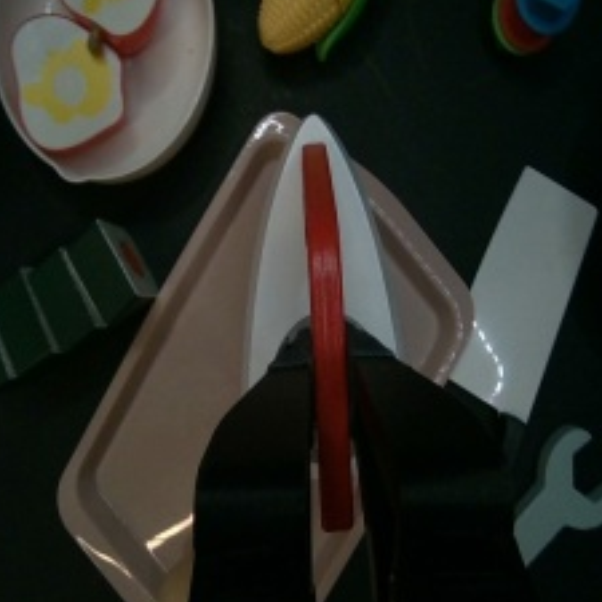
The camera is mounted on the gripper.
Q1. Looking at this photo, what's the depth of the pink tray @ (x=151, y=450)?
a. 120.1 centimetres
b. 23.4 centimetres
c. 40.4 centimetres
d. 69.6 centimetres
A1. b

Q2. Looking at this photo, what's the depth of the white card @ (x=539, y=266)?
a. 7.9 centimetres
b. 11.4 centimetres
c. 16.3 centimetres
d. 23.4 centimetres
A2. d

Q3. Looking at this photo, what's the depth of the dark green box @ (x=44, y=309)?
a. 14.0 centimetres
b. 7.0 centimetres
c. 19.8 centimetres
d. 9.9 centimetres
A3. c

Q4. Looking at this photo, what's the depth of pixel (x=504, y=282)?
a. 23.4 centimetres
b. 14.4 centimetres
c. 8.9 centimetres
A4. a

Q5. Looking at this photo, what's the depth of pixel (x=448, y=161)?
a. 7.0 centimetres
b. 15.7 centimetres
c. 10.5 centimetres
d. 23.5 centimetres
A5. d

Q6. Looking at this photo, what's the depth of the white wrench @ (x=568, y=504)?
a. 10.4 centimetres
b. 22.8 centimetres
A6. b

